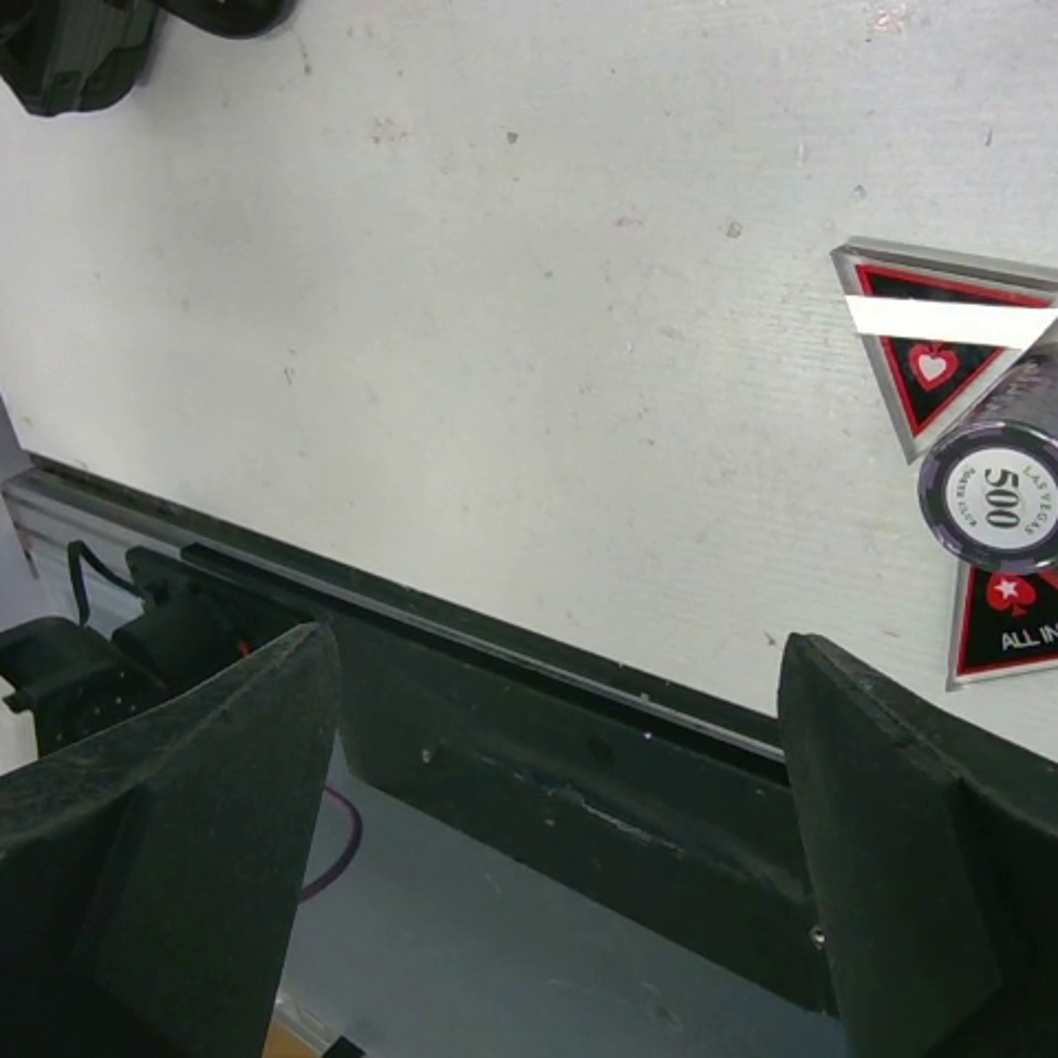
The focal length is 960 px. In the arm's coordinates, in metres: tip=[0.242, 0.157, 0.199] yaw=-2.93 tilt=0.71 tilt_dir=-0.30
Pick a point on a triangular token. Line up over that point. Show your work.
Triangular token: pixel (1039, 622)
Going straight down, the gripper lands at: (944, 324)
Gap right in the image ≈ 0.048 m
Gap up in the image ≈ -0.087 m
Image right, in the arm's axes = (cos(yaw), sin(yaw)) = (cos(-2.93), sin(-2.93)) = (-0.978, -0.210)
Image up, in the arm's axes = (-sin(yaw), cos(yaw)) = (0.210, -0.978)
Move = gap right · image right + gap up · image up = 0.048 · (-0.978, -0.210) + (-0.087) · (0.210, -0.978) = (-0.065, 0.075) m
Goal = tip + move = (0.242, 0.157) + (-0.065, 0.075) = (0.177, 0.232) m
Length of the move = √((-0.065)² + 0.075²) = 0.099 m
Already lined up (within 0.02 m)? 0.099 ≥ 0.02, so no
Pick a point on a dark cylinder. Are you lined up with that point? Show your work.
Dark cylinder: pixel (1019, 474)
Going straight down, the gripper lands at: (944, 324)
Gap right in the image ≈ 0.039 m
Gap up in the image ≈ -0.012 m
Image right, in the arm's axes = (cos(yaw), sin(yaw)) = (cos(-2.93), sin(-2.93)) = (-0.978, -0.210)
Image up, in the arm's axes = (-sin(yaw), cos(yaw)) = (0.210, -0.978)
Move = gap right · image right + gap up · image up = 0.039 · (-0.978, -0.210) + (-0.012) · (0.210, -0.978) = (-0.041, 0.004) m
Goal = tip + move = (0.242, 0.157) + (-0.041, 0.004) = (0.201, 0.161) m
Length of the move = √((-0.041)² + 0.004²) = 0.041 m
Lined up (within 0.02 m)? 0.041 ≥ 0.02, so no
